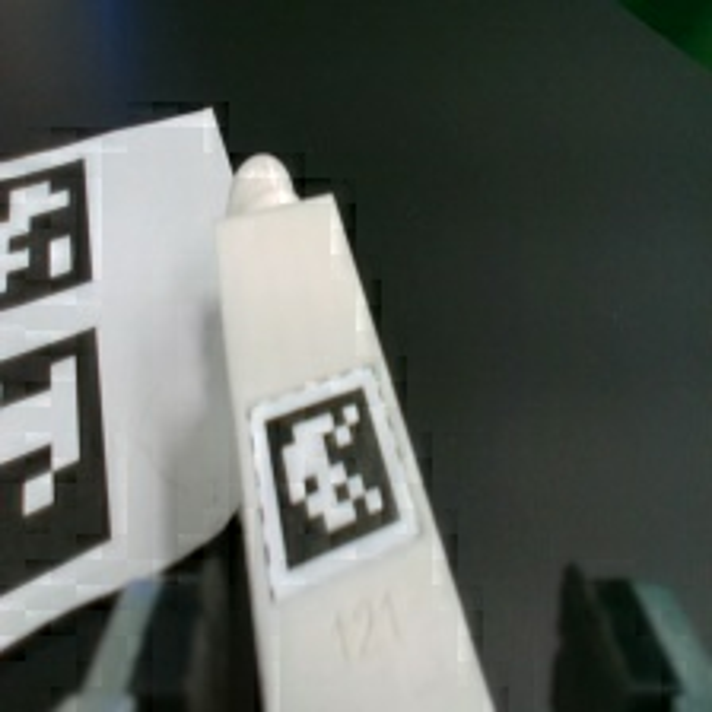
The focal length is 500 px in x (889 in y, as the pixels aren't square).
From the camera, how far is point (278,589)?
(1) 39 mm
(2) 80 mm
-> 2
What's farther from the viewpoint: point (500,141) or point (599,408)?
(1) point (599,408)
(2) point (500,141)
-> 2
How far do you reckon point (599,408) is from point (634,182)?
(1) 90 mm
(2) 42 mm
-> 1
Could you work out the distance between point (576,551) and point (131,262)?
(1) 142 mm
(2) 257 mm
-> 1
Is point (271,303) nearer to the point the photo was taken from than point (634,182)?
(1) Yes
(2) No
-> 1
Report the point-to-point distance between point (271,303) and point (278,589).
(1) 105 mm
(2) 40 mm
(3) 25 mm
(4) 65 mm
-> 2
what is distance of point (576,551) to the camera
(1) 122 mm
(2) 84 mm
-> 1
